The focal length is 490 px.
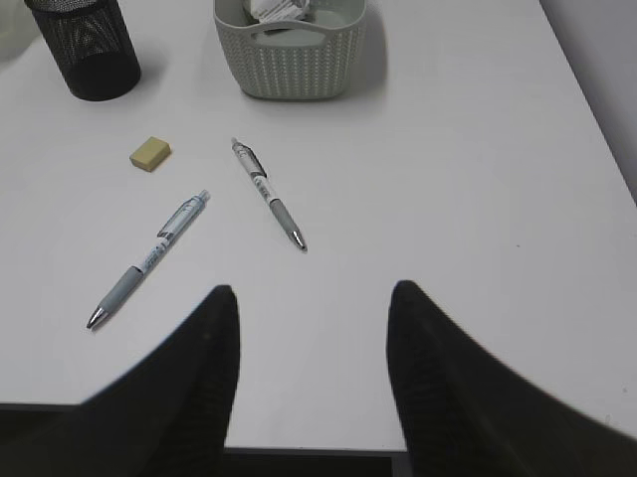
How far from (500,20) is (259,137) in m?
0.347

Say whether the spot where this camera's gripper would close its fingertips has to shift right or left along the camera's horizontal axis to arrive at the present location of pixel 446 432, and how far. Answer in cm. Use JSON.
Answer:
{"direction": "right", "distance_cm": 2.1}

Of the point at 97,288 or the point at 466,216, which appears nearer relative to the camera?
the point at 97,288

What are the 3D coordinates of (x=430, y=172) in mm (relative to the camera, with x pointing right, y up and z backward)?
(102, 45, -454)

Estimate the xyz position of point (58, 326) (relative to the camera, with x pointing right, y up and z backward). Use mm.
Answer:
(-193, -78, -362)

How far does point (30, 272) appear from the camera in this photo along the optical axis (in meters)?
0.389

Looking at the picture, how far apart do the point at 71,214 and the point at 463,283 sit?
1.096 ft

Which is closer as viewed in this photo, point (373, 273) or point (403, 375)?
point (403, 375)

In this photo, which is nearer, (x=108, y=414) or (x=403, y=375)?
(x=108, y=414)

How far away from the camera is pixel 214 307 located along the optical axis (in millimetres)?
103

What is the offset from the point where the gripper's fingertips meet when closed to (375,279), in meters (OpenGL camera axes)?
(0.045, -0.022, -0.263)

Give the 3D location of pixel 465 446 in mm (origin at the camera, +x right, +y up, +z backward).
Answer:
(20, -31, -68)

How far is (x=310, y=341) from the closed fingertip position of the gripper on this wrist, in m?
0.241

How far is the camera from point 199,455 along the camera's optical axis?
0.280 ft

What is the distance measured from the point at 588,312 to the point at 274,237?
0.249 m

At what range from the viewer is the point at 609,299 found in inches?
14.72

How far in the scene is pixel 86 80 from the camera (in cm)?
49.9

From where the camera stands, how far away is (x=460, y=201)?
43.2 cm

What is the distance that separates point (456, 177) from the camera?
1.474 ft

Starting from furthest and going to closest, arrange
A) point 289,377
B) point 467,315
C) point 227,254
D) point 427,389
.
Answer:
point 227,254
point 467,315
point 289,377
point 427,389

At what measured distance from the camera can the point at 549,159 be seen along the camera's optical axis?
462mm

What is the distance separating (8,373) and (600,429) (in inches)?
15.09

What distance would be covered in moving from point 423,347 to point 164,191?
387 mm

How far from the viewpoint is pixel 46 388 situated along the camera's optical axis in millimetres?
335

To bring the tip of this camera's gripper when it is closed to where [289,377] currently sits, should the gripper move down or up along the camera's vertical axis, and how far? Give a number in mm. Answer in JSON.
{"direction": "down", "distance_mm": 83}

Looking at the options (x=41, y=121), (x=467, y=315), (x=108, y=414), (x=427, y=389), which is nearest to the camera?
(x=108, y=414)
